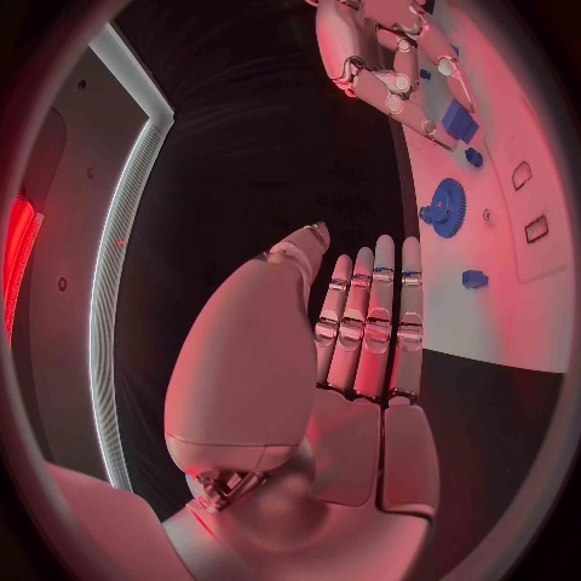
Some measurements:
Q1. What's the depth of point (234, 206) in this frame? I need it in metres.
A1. From where the picture was taken, point (234, 206) is about 0.738m away.

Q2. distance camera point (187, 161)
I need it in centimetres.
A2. In this image, the depth of point (187, 161) is roughly 87.5cm.

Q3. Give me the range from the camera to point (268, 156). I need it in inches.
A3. Relative to the camera, point (268, 156) sits at a depth of 29.1in.

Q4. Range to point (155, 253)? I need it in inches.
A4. The camera sees point (155, 253) at a depth of 32.5in.

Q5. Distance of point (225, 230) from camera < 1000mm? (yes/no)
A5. yes

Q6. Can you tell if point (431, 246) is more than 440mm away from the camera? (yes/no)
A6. no

